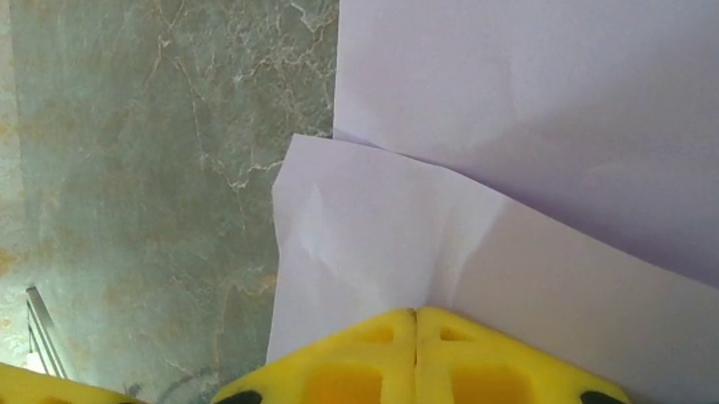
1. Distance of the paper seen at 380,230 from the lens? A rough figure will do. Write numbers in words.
eleven centimetres
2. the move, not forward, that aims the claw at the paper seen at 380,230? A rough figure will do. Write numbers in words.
left: one centimetre, up: one centimetre
